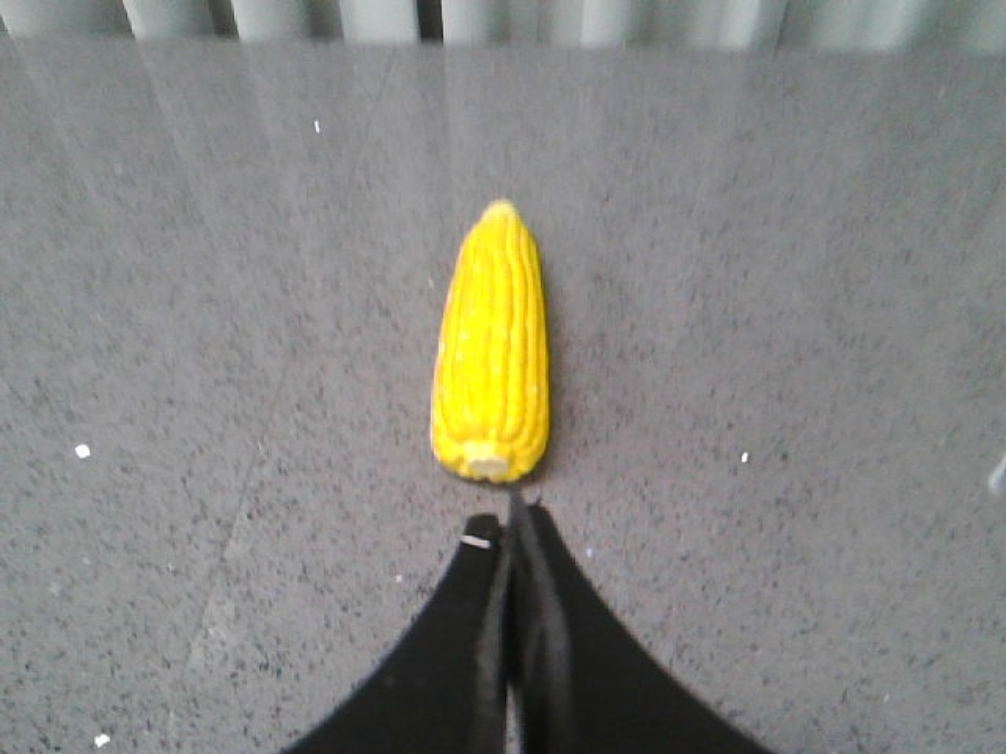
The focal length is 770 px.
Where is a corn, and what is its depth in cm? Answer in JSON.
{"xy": [491, 376], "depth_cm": 32.5}
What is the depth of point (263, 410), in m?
0.37
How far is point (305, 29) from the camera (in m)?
0.66
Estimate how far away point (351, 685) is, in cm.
28.3
